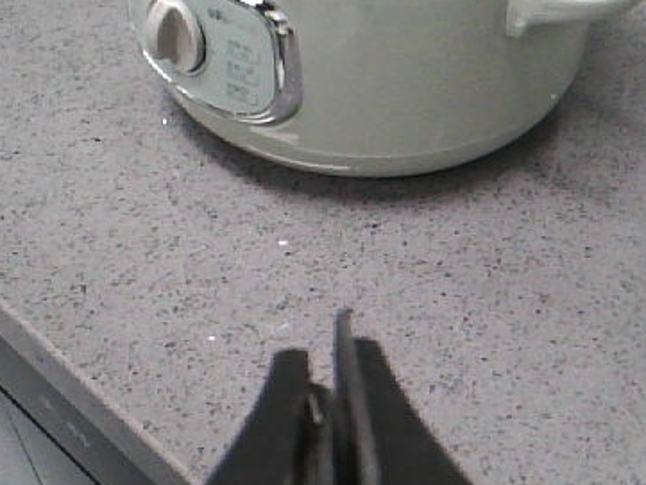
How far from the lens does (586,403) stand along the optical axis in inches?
14.78

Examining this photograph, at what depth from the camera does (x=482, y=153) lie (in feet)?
1.437

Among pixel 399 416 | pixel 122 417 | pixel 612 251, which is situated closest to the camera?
pixel 399 416

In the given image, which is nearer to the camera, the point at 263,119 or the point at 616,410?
the point at 616,410

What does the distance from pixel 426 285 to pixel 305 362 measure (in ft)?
0.994

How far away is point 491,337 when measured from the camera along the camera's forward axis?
396 mm

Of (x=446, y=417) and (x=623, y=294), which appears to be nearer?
(x=446, y=417)

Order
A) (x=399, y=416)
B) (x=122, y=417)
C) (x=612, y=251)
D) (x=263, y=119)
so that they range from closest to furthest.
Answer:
(x=399, y=416)
(x=122, y=417)
(x=263, y=119)
(x=612, y=251)

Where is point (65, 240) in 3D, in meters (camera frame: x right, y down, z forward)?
(-0.125, -0.001, 0.428)

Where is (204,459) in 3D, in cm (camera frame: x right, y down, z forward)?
(-4.7, 8.5, 35.6)

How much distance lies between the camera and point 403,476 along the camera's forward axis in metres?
0.083

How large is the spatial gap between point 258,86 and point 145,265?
0.102 m

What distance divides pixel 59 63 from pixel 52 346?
0.204 metres

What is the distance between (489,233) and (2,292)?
0.233 metres

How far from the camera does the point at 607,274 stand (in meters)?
0.421

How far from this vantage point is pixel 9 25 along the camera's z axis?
1.783 ft

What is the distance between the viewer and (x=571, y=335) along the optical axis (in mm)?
398

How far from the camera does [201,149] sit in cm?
47.3

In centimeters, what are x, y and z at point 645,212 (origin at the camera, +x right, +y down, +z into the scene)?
(16.2, -1.6, 44.8)

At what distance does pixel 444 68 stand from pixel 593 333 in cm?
13.5

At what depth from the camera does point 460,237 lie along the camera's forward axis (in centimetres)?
43.4

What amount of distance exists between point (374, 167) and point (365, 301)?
0.066m

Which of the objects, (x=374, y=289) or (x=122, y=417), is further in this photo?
(x=374, y=289)
